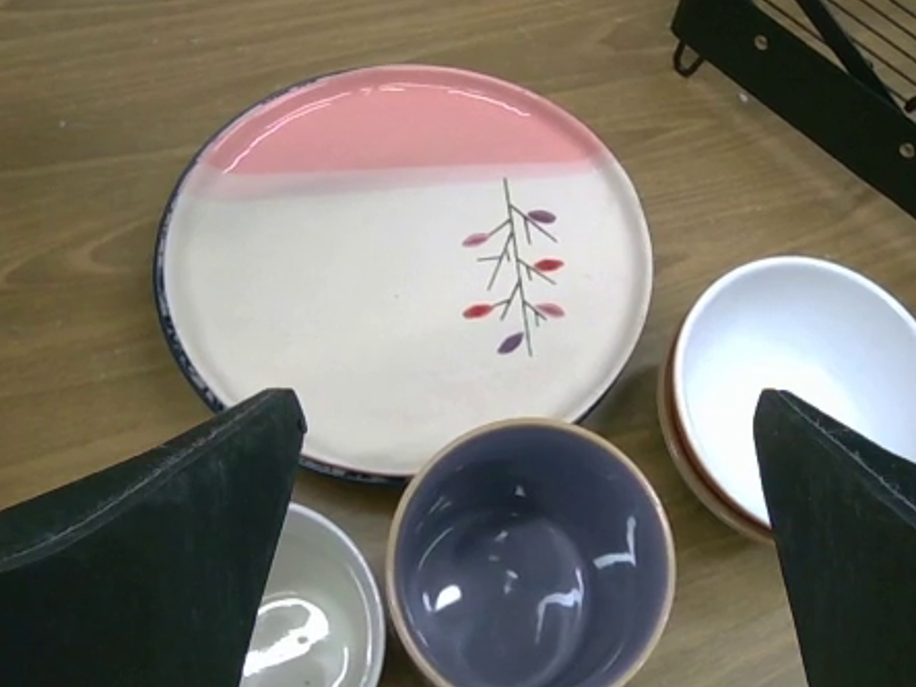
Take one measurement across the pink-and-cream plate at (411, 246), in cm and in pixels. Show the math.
Actual size: about 21.1 cm
Opposite edges: (169, 346), (630, 185)
Size in pixels = sqrt((630 - 169)^2 + (346 - 185)^2) = 488 px
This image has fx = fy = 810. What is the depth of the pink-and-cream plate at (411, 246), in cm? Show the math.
Depth = focal length * actual size / size in pixels = 810 * 21.1 / 488 = 35.0 cm
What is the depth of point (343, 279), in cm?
34.6
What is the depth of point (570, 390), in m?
0.334
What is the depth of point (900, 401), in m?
0.339
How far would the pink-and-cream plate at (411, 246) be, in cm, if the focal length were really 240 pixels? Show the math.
Depth = focal length * actual size / size in pixels = 240 * 21.1 / 488 = 10.4 cm
